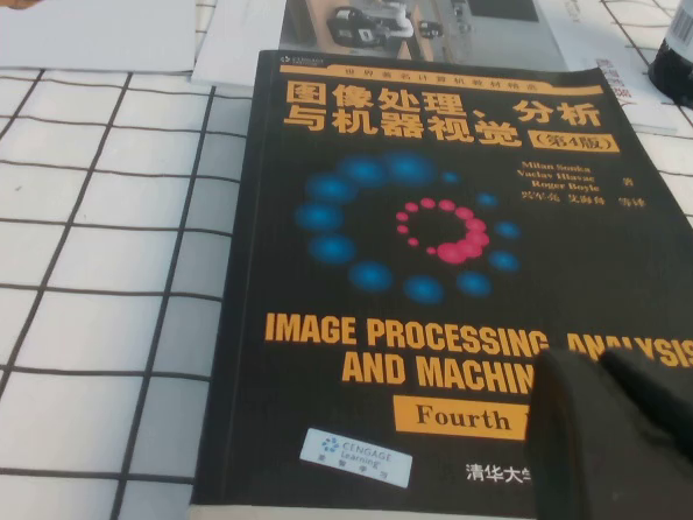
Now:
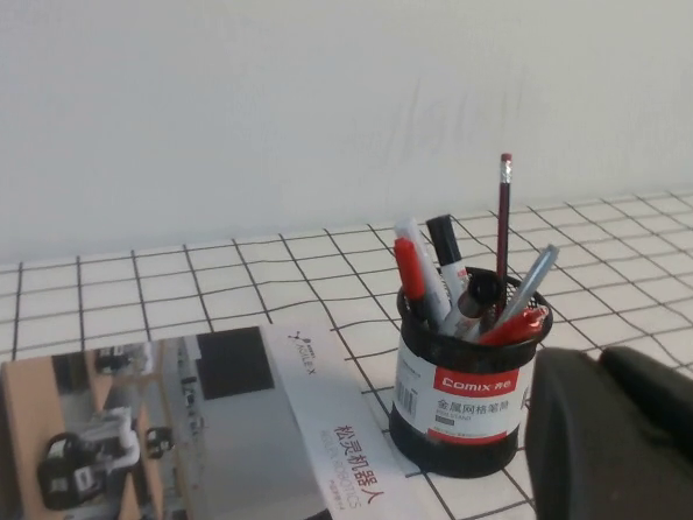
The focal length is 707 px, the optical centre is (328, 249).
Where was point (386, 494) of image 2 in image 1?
[638, 105]
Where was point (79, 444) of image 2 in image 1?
[362, 16]
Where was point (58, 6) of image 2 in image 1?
out of view
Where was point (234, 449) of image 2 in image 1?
[498, 49]
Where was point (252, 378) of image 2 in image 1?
[517, 12]
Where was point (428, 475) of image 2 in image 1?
[681, 107]
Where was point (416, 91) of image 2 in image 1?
out of view
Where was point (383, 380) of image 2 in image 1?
[646, 44]
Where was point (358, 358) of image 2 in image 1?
[623, 24]
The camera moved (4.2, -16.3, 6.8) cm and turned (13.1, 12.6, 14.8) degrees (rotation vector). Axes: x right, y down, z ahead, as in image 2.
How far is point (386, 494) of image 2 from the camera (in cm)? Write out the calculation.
Match in image 1: (638, 105)
Lens distortion: small
Without the rotation = (638, 105) rotated by (-13.1, -12.6, -14.8) degrees = (439, 223)
Disparity in y = 223 - 494 = -271 px
Pixels from centre = 223 - 249 = -26 px
Depth = (focal length * move down - pixels from centre * move ahead) / disparity = (707 * (-16.3) - (-26) * 6.8) / (-271) = (-11524.1 - (-176.8)) / (-271) = -11347.3 / (-271) = 41.9 cm
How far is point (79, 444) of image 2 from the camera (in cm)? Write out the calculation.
Match in image 1: (362, 16)
Lens distortion: small
Without the rotation = (362, 16) rotated by (-13.1, -12.6, -14.8) degrees = (169, 200)
Disparity in y = 200 - 444 = -244 px
Pixels from centre = 200 - 249 = -49 px
Depth = (focal length * move down - pixels from centre * move ahead) / disparity = (707 * (-16.3) - (-49) * 6.8) / (-244) = (-11524.1 - (-333.2)) / (-244) = -11190.9 / (-244) = 45.9 cm
